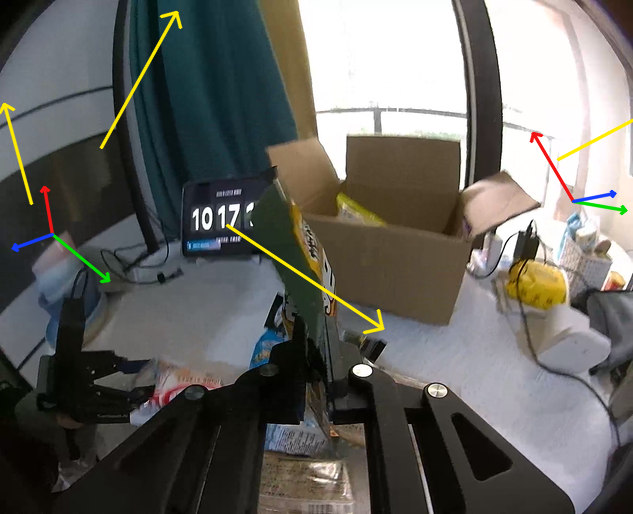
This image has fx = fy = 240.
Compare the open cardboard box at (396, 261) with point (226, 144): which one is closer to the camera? The open cardboard box at (396, 261)
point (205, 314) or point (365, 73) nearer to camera Point (205, 314)
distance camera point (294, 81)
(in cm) Approx. 37.9cm
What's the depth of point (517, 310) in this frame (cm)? Approx. 28.3cm
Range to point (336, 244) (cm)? Approx. 34.2cm
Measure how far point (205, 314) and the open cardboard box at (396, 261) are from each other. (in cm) Approx. 31.4cm
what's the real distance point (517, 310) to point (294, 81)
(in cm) Approx. 56.8cm
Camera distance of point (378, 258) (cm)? Approx. 31.8cm
